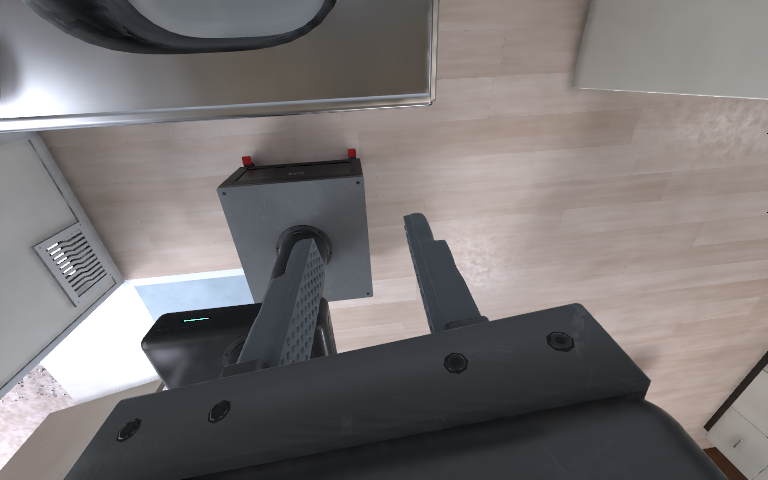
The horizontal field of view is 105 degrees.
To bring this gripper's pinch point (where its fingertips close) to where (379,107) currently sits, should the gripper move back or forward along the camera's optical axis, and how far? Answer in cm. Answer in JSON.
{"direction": "forward", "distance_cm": 20.5}

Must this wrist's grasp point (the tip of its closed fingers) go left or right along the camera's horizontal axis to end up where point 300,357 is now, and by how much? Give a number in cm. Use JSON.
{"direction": "left", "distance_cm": 1.7}

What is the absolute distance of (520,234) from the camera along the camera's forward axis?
4.941 feet

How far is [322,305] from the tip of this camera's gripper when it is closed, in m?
0.477

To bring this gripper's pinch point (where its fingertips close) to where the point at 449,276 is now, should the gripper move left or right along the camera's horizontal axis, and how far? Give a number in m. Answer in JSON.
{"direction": "right", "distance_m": 0.033}

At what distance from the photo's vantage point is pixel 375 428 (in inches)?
2.08

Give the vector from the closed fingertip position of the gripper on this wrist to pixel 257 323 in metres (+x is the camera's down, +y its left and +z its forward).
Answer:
(0.027, 0.033, -0.051)

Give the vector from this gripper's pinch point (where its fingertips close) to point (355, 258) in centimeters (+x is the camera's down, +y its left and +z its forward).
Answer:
(6.7, 9.5, 95.3)

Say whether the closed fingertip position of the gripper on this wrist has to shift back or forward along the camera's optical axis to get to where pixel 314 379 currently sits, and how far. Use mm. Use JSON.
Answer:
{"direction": "back", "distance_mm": 90}

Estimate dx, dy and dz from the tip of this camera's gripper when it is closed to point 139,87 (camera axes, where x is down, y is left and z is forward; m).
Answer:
(-0.166, 0.253, 0.168)

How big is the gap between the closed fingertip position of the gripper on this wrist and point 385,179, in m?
1.161

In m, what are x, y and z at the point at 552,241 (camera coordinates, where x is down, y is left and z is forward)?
(0.008, -0.876, 1.551)

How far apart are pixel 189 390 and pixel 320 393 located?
0.034 m

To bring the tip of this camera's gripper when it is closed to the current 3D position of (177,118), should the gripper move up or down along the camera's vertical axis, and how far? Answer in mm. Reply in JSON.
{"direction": "up", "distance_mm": 140}

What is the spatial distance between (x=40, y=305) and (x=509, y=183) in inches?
72.37

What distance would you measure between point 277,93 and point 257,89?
2.2 centimetres

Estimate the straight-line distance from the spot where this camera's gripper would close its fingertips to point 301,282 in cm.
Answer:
4.3

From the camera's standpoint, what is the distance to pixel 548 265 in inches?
64.03

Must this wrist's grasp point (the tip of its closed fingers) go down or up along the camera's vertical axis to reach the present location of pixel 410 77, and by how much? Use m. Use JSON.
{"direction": "up", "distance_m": 0.191}

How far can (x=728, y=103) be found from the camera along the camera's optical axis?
4.266 ft
